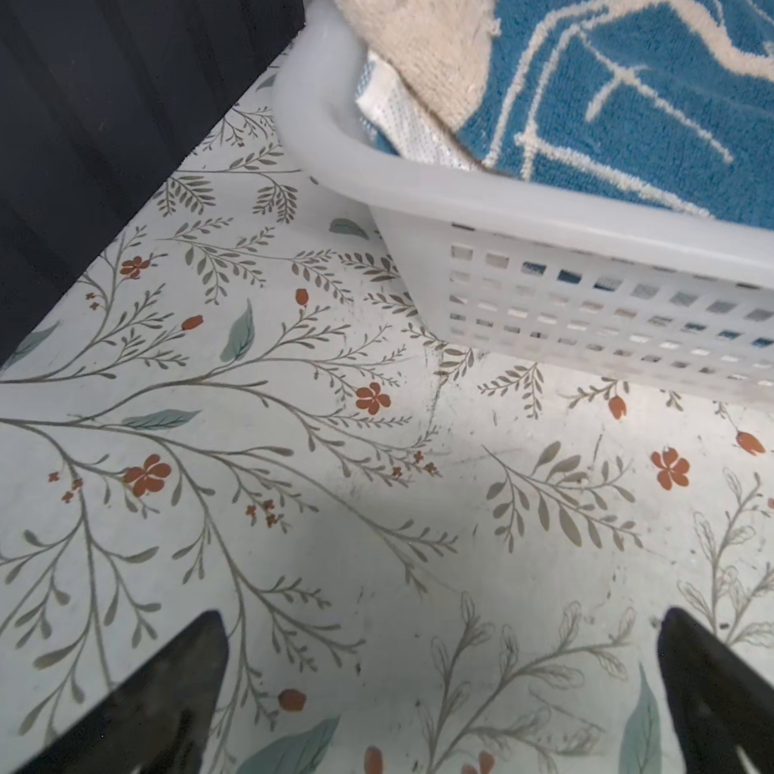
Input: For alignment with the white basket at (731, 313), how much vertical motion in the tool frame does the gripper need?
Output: 0.048 metres up
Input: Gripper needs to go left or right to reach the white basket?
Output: right
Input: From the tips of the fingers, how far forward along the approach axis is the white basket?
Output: 0.061 metres
